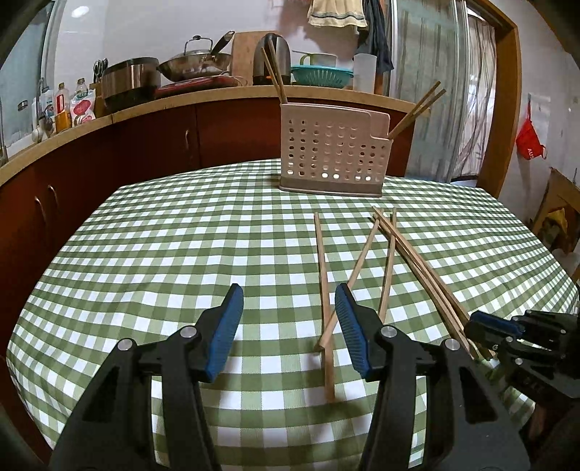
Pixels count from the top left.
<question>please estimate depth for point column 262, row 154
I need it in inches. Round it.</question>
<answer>27 inches</answer>
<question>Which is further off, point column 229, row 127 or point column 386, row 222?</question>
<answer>point column 229, row 127</answer>
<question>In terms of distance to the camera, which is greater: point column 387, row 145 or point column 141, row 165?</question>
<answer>point column 141, row 165</answer>
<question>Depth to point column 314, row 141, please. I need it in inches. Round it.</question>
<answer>13 inches</answer>
